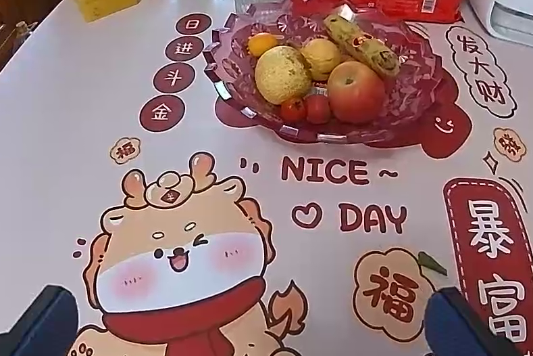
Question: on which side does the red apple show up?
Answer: Right.

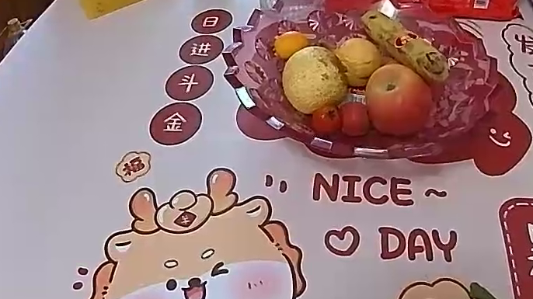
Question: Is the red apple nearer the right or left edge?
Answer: Right.

